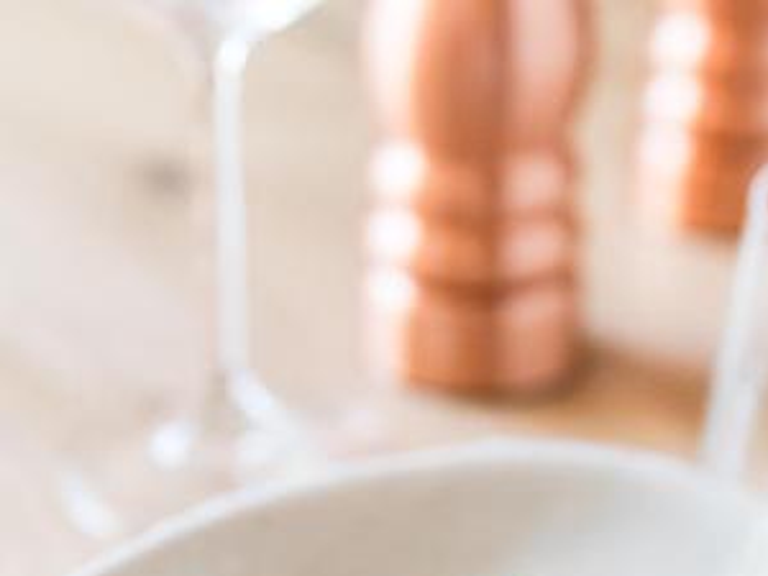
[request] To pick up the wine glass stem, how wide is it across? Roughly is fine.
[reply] About 8 mm, judging by the image.
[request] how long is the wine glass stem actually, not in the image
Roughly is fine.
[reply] It's about 104 mm long.
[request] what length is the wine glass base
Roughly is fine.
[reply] Estimated 76 mm.
